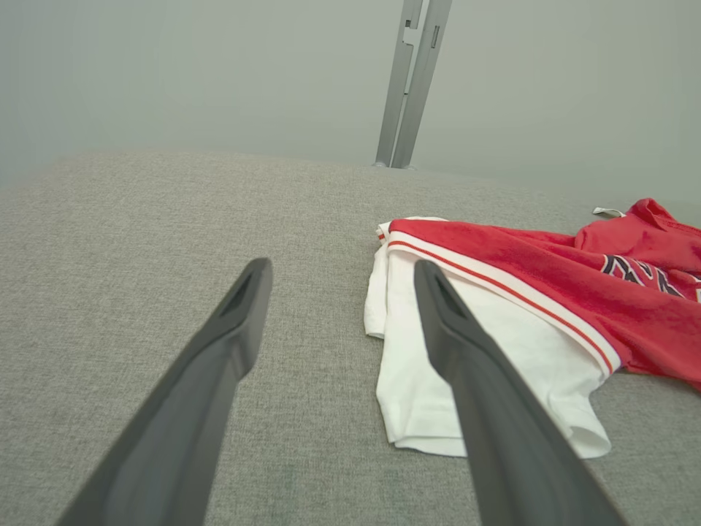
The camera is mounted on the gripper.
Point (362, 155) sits 74.8 cm from the camera.
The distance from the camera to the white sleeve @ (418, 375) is 19.9 cm.
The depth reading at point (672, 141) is 75.7 cm.
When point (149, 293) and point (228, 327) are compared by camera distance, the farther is point (149, 293).
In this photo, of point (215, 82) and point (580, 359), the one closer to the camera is point (580, 359).
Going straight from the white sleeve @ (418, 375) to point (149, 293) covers 17.6 cm.
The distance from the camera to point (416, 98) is 68.2 cm.
